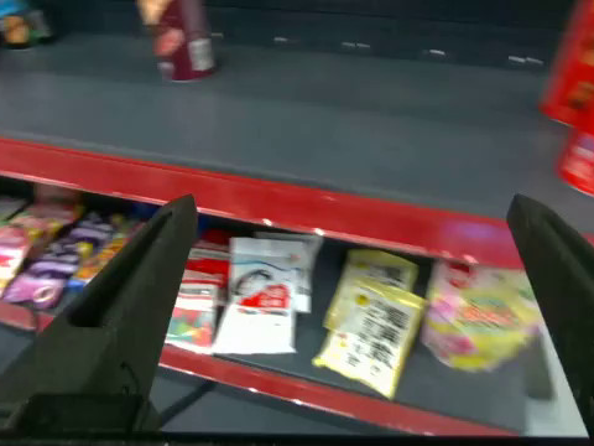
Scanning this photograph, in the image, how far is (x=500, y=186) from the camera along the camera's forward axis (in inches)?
13.40

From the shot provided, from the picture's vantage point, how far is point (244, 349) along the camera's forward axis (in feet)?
2.308

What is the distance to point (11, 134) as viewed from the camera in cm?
44.7

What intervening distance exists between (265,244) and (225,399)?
1.566 ft

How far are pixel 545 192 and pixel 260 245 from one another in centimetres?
53.7

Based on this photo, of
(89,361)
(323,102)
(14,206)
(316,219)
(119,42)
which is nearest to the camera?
(89,361)

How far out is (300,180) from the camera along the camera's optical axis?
0.362m

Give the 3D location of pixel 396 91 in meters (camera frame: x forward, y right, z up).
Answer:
(0.484, 0.119, 0.157)

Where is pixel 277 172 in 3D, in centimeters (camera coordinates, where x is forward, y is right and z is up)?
(37.1, -1.7, 4.4)

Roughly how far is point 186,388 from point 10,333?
23.26 inches

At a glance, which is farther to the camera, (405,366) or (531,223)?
(405,366)

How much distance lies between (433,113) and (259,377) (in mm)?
502

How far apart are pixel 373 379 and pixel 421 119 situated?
1.366 ft

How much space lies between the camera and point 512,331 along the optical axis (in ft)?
1.905

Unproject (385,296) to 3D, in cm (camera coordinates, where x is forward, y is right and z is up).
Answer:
(73.6, 16.1, -13.5)

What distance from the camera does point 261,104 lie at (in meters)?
0.473

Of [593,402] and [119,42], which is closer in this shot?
[593,402]

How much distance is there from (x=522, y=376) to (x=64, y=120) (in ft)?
2.423

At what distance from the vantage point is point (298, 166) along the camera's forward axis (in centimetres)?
37.8

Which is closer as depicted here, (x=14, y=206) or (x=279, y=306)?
(x=279, y=306)

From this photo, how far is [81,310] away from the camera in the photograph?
8.4cm

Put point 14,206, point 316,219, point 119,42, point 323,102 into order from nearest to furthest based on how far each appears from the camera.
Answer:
point 316,219 → point 323,102 → point 119,42 → point 14,206

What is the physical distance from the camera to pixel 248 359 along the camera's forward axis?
694mm
